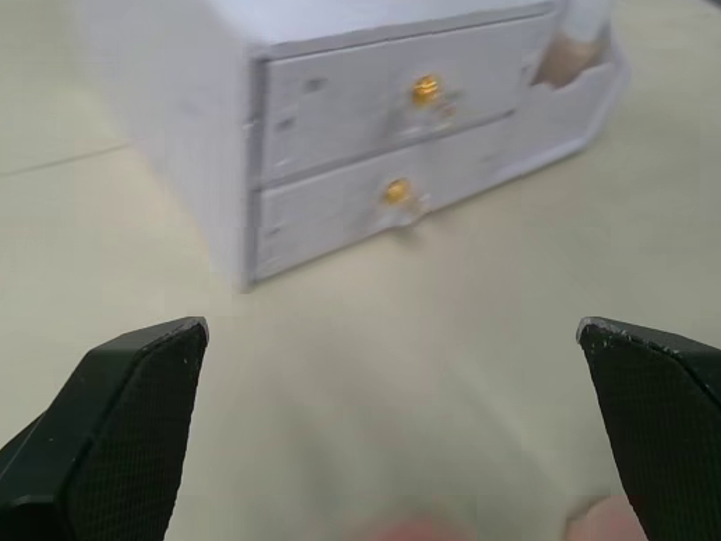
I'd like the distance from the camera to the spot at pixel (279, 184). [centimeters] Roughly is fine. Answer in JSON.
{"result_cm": 22}
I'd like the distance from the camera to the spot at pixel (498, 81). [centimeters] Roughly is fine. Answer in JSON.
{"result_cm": 27}
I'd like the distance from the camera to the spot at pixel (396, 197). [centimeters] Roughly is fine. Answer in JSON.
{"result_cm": 28}
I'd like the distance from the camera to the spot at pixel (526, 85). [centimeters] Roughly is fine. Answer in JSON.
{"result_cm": 28}
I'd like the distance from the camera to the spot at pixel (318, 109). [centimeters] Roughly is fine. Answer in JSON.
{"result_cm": 21}
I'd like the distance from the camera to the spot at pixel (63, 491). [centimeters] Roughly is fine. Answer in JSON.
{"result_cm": 5}
